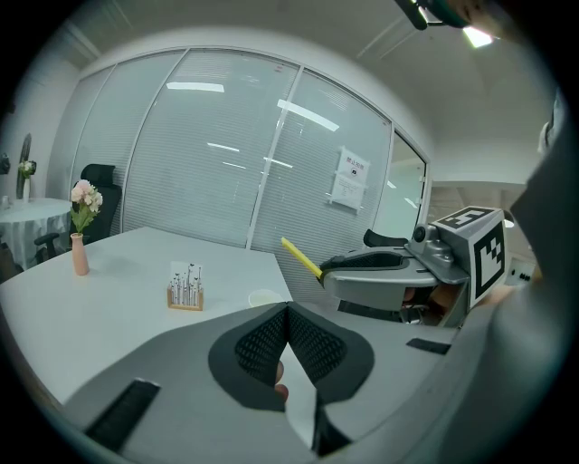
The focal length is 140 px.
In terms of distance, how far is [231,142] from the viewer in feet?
2.652

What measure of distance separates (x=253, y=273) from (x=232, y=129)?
96.9 centimetres

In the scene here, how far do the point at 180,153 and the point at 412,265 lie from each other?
1.237 m

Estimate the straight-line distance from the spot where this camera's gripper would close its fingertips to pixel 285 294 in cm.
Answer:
48.4

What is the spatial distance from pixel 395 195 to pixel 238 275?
68.65 inches

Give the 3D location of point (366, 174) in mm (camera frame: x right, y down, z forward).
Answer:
(707, -530, 1107)

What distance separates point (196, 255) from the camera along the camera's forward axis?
0.646 metres

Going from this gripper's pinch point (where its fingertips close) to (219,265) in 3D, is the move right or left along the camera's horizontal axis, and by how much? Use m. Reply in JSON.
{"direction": "left", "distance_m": 0.360}

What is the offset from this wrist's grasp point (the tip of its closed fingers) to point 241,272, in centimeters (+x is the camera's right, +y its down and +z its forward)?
(-24.5, 14.3, 51.7)

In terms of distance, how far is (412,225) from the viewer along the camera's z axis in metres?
1.515

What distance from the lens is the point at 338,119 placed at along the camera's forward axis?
37.56 inches

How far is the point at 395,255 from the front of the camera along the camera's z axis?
139 mm

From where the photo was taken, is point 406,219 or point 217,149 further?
point 406,219

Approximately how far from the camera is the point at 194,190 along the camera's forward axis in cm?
81.3

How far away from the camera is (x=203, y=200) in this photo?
842mm

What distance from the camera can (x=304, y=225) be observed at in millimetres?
1062

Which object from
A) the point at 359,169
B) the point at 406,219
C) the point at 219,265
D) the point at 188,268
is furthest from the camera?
the point at 406,219

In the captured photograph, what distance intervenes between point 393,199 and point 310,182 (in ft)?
3.520

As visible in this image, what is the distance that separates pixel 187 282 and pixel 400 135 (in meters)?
2.286

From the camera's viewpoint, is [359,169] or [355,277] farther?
[359,169]

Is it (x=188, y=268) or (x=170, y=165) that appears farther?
(x=170, y=165)

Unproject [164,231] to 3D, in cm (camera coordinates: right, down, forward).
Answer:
(-90.9, -0.3, 78.1)

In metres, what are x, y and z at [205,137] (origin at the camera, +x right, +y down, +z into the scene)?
(-0.590, -0.664, 0.754)

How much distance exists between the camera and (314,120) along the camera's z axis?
2.991 feet

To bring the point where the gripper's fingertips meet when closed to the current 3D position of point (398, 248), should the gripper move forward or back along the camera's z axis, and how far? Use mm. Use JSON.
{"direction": "forward", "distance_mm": 44}

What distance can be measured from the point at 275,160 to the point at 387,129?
4.403 ft

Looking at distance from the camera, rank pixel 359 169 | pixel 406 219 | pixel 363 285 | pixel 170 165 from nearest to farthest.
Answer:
pixel 363 285 → pixel 170 165 → pixel 359 169 → pixel 406 219
